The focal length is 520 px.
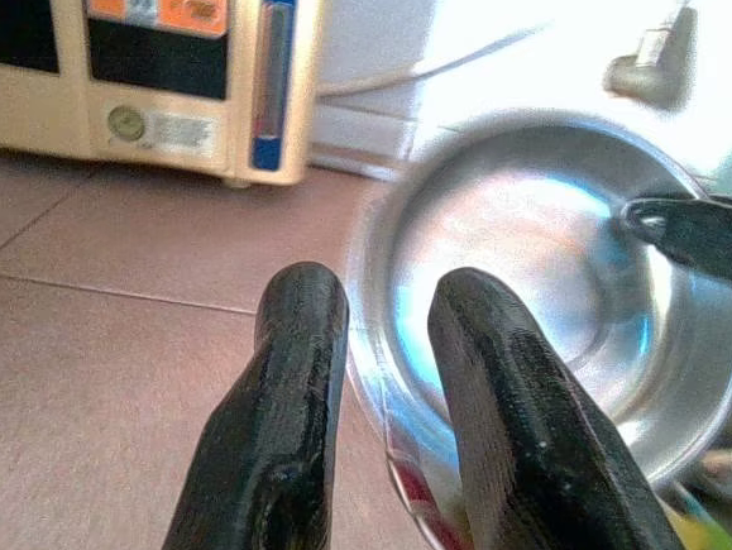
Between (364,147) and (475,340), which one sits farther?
(364,147)

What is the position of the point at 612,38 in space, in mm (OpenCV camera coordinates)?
(211, -203, 439)

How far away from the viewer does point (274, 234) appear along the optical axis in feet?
1.01

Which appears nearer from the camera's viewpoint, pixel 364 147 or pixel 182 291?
pixel 182 291

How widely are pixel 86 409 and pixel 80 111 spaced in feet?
0.59

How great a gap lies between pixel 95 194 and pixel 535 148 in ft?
0.84

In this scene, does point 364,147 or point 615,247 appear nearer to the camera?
point 615,247

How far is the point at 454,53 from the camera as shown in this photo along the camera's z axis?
1.435 feet

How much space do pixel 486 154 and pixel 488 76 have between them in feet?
1.09

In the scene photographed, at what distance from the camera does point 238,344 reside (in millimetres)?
223

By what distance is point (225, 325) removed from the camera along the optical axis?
9.12 inches

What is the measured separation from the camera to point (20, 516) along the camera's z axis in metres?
0.14

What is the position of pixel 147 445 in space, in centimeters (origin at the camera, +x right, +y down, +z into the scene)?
(-7.5, 5.8, 17.1)

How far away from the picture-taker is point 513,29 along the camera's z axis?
0.43 meters

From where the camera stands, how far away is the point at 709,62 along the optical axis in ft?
1.50

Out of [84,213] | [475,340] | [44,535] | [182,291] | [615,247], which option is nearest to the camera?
[475,340]

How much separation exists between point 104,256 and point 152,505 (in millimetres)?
145

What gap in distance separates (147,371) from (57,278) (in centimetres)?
7.5

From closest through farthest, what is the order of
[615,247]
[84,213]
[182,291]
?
[615,247] < [182,291] < [84,213]

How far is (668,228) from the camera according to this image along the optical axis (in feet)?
0.57

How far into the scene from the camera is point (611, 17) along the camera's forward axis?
43.0 cm

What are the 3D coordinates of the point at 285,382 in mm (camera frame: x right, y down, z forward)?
(-10, 14, 65)

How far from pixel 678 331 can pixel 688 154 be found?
0.40 metres
